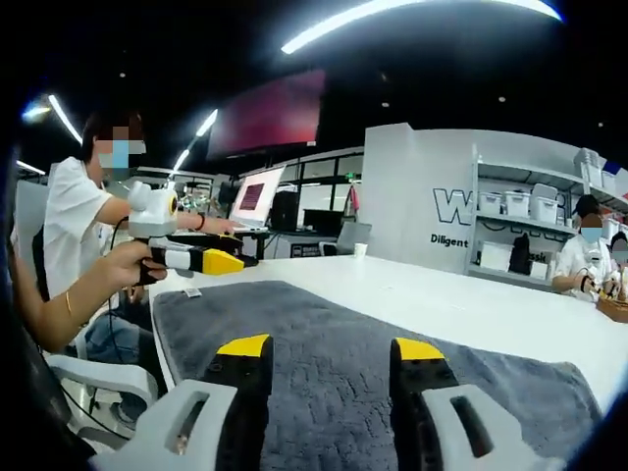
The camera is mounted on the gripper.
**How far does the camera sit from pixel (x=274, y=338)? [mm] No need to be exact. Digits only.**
258

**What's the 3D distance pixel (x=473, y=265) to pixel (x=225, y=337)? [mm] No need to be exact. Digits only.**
2282

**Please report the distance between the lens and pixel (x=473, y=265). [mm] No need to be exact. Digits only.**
1763

